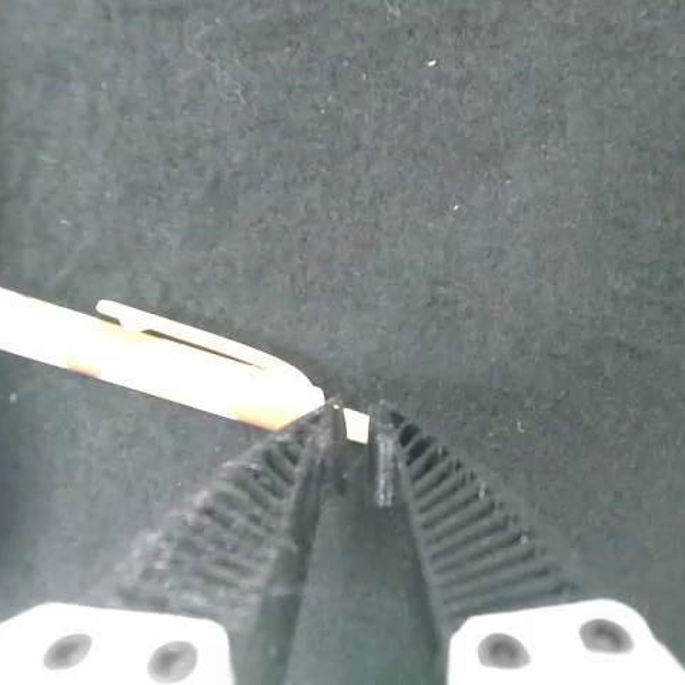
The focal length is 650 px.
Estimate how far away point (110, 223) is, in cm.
13.2
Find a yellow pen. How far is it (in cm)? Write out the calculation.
Position in the image: (129, 350)
Endpoints: (118, 386), (141, 310)
Size in the image = √((141 - 118)² + (386 - 310)²) = 79 px
True size ≈ 1.6 cm
Distance = focal length · true size / size in the image = 650 · 1.6 / 79 = 13.2 cm
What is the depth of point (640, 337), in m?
0.141
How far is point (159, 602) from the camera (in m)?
0.081
